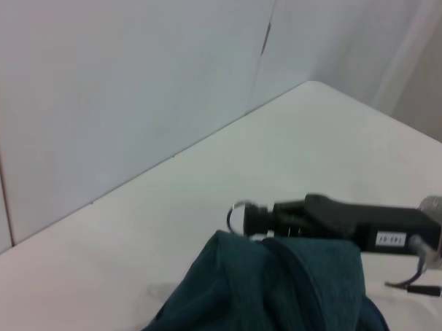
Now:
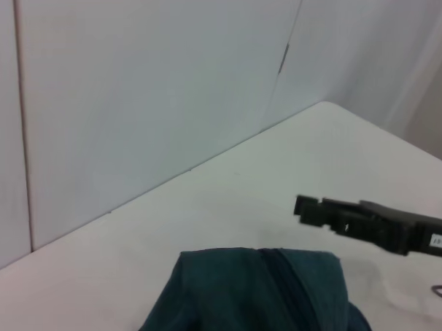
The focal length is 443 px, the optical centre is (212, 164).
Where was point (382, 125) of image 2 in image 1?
[372, 101]
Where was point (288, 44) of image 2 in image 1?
[270, 23]
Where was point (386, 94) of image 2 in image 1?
[375, 70]
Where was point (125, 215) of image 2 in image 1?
[109, 205]
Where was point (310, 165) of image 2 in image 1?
[296, 147]
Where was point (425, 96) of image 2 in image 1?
[415, 71]
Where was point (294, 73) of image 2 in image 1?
[278, 53]
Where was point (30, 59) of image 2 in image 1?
out of view
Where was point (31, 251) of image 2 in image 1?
[12, 245]
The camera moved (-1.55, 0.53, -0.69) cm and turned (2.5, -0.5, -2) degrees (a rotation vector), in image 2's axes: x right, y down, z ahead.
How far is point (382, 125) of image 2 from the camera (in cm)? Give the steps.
Same point in image 1: (372, 101)
Lens distortion: small
With the camera's turn undone = (372, 101) rotated by (-2.5, 0.5, 2) degrees = (377, 126)
Parallax in x = 377 − 382 = -5 px, too small to triangulate
Depth by eye ≈ 124.3 cm
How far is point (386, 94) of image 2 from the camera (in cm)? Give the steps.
Same point in image 1: (375, 70)
Lens distortion: small
With the camera's turn undone = (375, 70) rotated by (-2.5, 0.5, 2) degrees = (381, 96)
Parallax in x = 381 − 386 = -5 px, too small to triangulate
Depth by eye ≈ 109.3 cm
